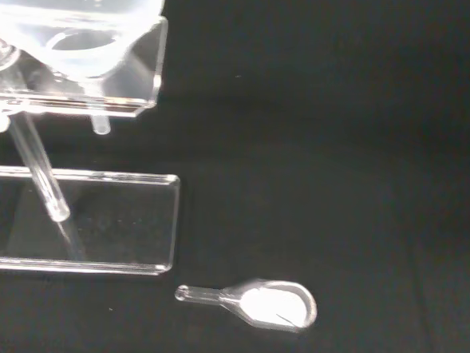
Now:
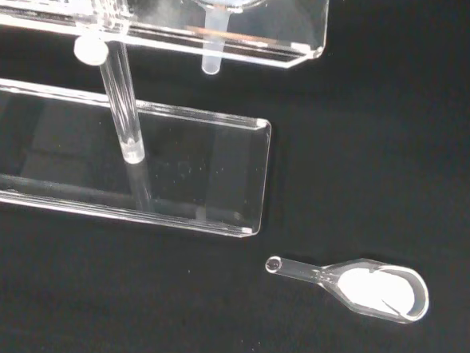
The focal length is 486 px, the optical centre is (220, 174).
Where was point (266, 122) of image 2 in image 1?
[175, 177]
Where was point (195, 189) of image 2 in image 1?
[114, 238]
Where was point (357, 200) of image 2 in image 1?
[255, 233]
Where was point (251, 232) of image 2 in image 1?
[164, 268]
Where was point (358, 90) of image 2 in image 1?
[253, 146]
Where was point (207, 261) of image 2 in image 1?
[125, 297]
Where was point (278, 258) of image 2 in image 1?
[186, 287]
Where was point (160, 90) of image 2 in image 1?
[84, 160]
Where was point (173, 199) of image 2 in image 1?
[95, 248]
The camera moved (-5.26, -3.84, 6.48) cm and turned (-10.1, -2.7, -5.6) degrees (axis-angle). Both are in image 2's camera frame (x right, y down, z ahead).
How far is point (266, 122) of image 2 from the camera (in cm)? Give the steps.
Match in image 1: (175, 177)
Lens distortion: small
With the camera's turn undone = (175, 177) rotated by (10.1, 2.7, 5.6) degrees = (202, 87)
Disparity in x = 202 - 266 = -64 px
Pixels from centre = 202 - 220 = -18 px
Depth = (focal length * move right - pixels from centre * move ahead) / disparity = (486 * (-5.26) - (-18) * 6.48) / (-64) = (-2556.36 - (-116.64)) / (-64) = -2439.72 / (-64) = 38.1 cm
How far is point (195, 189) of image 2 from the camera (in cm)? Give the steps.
Match in image 1: (114, 238)
Lens distortion: small
With the camera's turn undone = (114, 238) rotated by (10.1, 2.7, 5.6) degrees = (137, 143)
Disparity in x = 137 - 195 = -58 px
Pixels from centre = 137 - 220 = -83 px
Depth = (focal length * move right - pixels from centre * move ahead) / disparity = (486 * (-5.26) - (-83) * 6.48) / (-58) = (-2556.36 - (-537.84)) / (-58) = -2018.52 / (-58) = 34.8 cm
